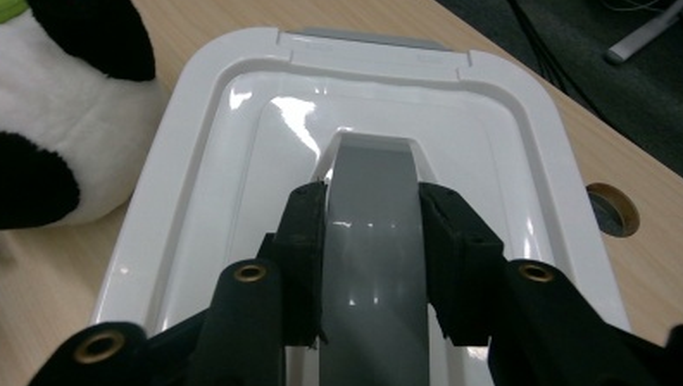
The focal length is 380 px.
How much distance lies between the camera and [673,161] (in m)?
1.195

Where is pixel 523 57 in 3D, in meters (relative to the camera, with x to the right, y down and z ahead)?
(0.651, -0.486, 1.333)

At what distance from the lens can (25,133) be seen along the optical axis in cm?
18.6

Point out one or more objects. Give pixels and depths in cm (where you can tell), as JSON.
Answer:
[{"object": "grey handle", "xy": [371, 240], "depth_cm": 8.6}, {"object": "white box lid", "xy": [233, 118]}]

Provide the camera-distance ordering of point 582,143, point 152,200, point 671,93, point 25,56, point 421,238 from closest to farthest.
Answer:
point 421,238, point 152,200, point 25,56, point 582,143, point 671,93

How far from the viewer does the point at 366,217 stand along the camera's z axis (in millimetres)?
89

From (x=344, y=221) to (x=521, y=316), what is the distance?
0.138 ft

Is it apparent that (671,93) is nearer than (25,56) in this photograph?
No

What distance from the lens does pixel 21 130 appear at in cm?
18.6

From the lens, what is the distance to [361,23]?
1.259ft

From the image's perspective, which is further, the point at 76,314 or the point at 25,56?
the point at 76,314

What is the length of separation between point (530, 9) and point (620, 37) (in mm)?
364

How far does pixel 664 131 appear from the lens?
1249mm

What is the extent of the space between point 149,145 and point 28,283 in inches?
4.53

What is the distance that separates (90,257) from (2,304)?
52mm

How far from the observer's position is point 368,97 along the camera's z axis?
0.207 meters

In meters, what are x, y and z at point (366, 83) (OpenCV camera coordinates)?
(0.014, -0.062, 0.210)

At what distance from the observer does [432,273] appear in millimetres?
86
